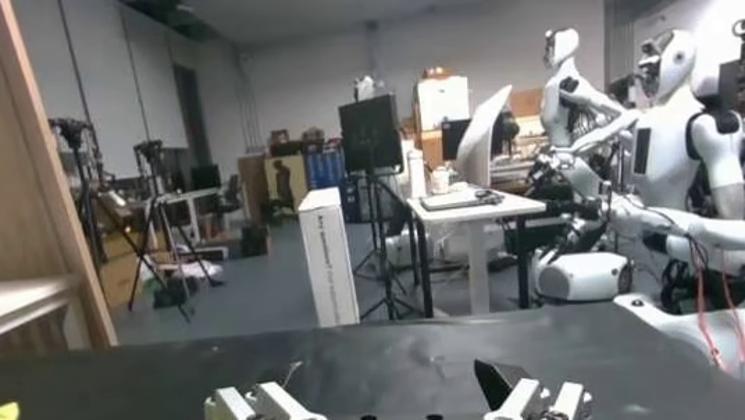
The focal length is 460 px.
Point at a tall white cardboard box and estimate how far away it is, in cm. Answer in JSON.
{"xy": [321, 223], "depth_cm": 123.3}
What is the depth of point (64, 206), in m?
1.110
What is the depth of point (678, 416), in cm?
34.9
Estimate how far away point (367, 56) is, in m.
6.994
